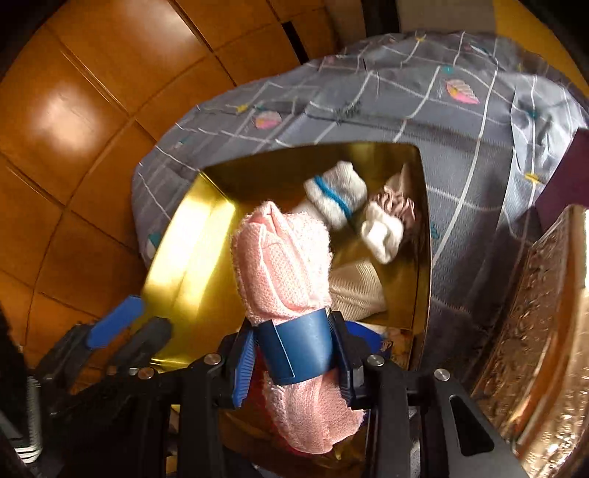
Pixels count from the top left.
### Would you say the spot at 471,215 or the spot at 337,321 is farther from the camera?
The spot at 471,215.

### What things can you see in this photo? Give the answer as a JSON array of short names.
["robot gripper", "rolled pink cloth", "blue band", "gold-coloured box", "small bundled cloths", "grey checked fabric", "brown padded panel", "embossed metallic object"]

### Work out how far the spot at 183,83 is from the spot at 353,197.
About 32.1 inches.

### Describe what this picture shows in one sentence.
A black gripper holds a rolled pink cloth with a blue band above a gold-coloured box of small bundled cloths, which sits on grey checked fabric beside a shiny brown padded panel.

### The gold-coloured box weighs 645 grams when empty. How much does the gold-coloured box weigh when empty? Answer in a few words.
645 grams

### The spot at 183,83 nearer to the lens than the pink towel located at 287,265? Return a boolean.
False

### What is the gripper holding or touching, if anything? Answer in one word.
Cloth

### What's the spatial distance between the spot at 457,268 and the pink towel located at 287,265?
About 6.0 inches.

